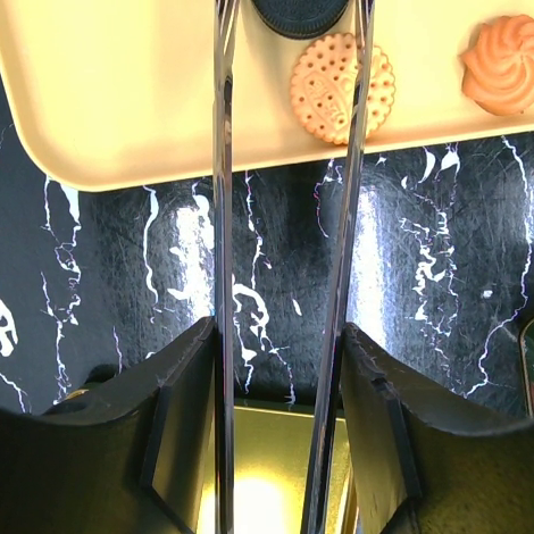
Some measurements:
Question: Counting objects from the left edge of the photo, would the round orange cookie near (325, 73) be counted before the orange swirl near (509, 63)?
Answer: yes

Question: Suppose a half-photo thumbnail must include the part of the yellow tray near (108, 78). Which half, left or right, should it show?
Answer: left

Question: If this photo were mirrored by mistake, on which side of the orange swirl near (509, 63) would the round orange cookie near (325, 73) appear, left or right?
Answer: right

